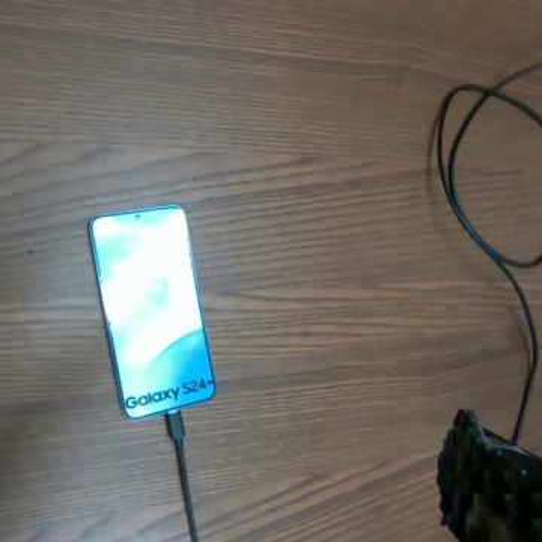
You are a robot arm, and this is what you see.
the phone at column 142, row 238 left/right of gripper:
left
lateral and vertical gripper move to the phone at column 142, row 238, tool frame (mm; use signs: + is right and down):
-59, 72
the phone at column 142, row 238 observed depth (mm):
381
